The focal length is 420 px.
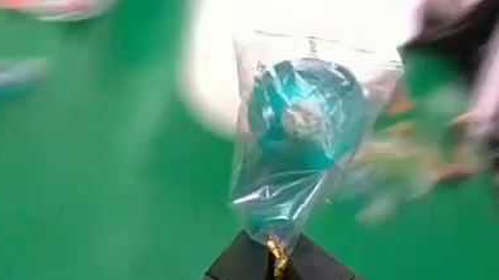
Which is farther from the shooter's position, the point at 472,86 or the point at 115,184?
the point at 472,86

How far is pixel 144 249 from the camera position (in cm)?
24.9

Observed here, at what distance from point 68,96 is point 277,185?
244mm

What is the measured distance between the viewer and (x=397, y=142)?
0.39 metres

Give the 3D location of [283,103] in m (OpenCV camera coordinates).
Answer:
(0.007, -0.007, 0.088)

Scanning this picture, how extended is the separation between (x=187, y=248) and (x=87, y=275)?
6.1cm

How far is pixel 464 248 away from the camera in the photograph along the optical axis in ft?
1.14

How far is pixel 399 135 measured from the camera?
0.40m

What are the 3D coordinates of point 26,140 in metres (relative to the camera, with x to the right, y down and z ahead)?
(-0.143, 0.000, 0.261)

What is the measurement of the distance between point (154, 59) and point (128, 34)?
0.106ft

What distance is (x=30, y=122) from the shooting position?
269 millimetres

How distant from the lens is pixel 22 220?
233 millimetres

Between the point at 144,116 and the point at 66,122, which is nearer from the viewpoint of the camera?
the point at 66,122

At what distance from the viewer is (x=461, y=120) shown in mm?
444

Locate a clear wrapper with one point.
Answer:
(303, 130)

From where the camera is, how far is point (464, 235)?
1.164 feet

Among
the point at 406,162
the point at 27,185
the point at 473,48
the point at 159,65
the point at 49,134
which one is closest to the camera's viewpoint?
the point at 27,185

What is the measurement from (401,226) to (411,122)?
12.1 cm
